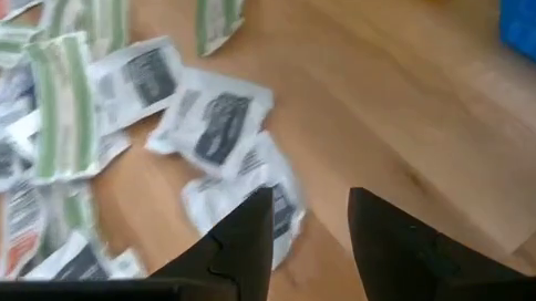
[request] Across the image, toward the white packet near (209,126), which way does the green-and-white strip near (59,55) need to go? Left or right?
[reply] right
[request] In image coordinates, must the white packet move up or down to reach the green-and-white strip?
[reply] up
